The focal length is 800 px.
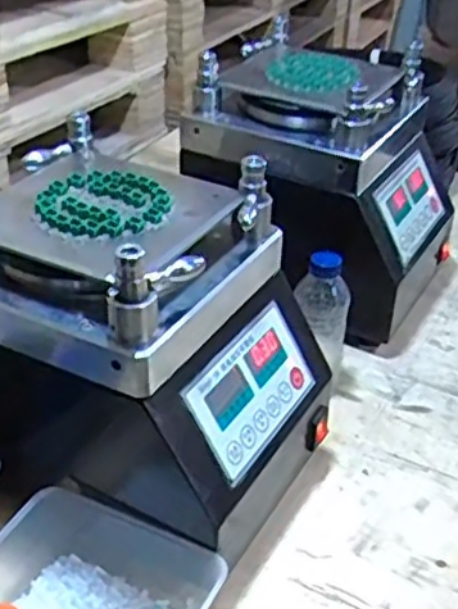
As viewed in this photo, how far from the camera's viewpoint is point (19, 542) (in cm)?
64.5

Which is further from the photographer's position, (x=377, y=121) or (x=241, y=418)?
(x=377, y=121)

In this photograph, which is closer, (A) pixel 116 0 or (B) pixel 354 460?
(B) pixel 354 460

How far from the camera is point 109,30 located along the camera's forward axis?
1.54m

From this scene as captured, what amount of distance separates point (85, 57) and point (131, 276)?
1187mm

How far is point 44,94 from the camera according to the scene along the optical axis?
138.4 centimetres

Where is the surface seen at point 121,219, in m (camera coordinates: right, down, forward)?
(-0.083, -0.065, 0.620)

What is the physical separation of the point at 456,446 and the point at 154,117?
1148 mm

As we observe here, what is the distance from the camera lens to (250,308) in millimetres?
756

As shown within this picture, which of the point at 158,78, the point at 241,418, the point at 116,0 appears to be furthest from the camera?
the point at 158,78

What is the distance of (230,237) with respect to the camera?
69.6 centimetres

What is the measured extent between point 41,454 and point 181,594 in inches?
6.55

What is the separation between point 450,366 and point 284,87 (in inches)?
15.06

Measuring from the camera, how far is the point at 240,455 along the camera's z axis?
0.62 metres

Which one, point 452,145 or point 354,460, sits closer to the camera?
point 354,460

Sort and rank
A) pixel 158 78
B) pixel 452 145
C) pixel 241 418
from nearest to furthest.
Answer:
1. pixel 241 418
2. pixel 452 145
3. pixel 158 78

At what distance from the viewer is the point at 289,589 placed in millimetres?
664

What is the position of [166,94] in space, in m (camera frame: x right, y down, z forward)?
(-0.134, -0.451, 1.747)

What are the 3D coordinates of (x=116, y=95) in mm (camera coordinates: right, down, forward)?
(-206, -382, 1492)

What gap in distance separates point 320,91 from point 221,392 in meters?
0.43

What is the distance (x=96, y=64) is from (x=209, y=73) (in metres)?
0.75

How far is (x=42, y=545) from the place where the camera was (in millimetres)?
656

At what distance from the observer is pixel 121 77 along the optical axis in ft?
5.03
